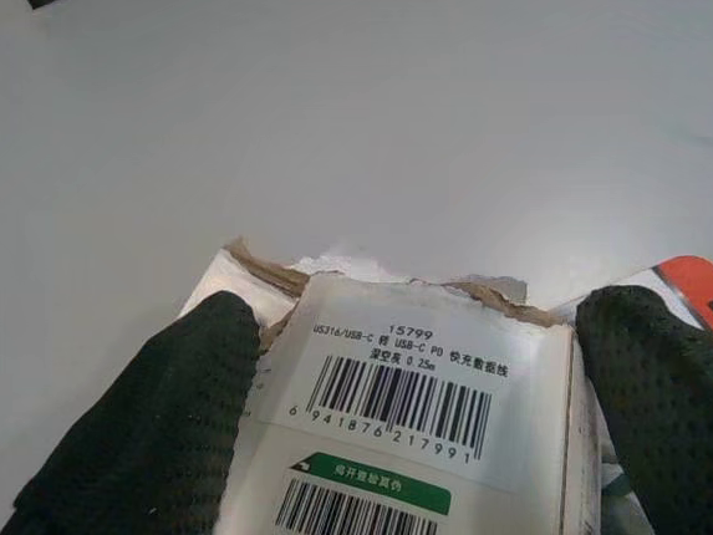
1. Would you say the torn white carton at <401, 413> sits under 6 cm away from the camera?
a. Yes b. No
b
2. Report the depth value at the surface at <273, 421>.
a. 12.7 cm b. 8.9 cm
b
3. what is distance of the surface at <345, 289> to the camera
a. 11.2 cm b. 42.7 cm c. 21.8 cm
a
